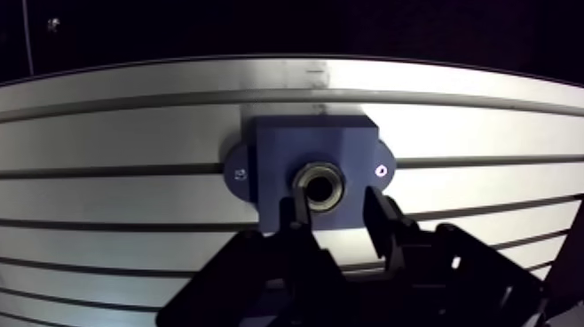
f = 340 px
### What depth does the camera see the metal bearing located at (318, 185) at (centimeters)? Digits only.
21.0

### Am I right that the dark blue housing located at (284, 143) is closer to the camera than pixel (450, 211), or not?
Yes.

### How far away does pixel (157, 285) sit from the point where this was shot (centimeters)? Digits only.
27.4

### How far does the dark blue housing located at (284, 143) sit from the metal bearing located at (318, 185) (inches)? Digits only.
1.3

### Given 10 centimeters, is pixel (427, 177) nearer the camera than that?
No.

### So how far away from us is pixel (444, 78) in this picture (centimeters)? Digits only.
21.9

